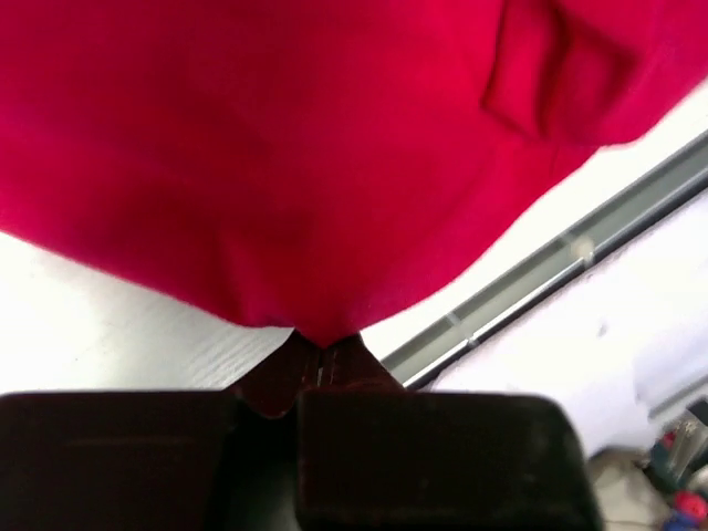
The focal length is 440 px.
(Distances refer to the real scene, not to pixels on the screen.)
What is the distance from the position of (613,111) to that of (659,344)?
0.930 feet

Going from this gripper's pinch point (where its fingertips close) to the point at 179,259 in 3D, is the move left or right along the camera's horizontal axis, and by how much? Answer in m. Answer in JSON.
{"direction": "left", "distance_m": 0.037}

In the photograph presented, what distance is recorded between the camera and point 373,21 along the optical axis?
9.0 cm

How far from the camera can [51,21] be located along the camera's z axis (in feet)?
0.237

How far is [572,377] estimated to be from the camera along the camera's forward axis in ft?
0.947

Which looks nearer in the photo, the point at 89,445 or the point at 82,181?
the point at 89,445

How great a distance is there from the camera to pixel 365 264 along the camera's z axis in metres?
0.129

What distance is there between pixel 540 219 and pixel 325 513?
16.2cm

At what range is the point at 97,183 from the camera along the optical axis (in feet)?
0.306

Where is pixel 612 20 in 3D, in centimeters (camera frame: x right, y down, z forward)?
(6.4, -5.9, 10.2)

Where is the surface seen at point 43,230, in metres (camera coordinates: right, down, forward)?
(-0.067, -0.009, 0.095)

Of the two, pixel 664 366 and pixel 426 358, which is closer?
pixel 426 358

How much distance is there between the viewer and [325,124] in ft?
0.331

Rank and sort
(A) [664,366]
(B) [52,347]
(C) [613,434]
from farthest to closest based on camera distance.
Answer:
(C) [613,434] > (A) [664,366] > (B) [52,347]

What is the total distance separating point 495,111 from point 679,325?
0.977ft

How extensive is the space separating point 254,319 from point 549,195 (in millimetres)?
114

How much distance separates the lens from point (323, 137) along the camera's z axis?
10.3 centimetres

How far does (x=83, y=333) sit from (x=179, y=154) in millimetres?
60

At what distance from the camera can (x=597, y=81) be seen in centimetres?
11.2

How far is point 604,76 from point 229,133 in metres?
0.096

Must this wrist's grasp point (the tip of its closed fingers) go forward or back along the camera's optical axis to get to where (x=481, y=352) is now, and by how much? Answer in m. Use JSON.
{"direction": "forward", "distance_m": 0.058}

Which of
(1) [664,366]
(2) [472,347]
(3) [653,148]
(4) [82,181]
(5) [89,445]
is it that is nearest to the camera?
(5) [89,445]

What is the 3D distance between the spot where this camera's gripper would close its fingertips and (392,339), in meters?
0.040

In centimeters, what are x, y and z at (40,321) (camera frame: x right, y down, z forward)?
(-7.8, 1.3, 11.0)

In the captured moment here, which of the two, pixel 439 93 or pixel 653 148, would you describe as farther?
pixel 653 148

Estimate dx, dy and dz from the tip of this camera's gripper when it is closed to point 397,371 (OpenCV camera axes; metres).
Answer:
(0.029, 0.029, 0.045)

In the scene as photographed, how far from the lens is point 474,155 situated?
0.123m
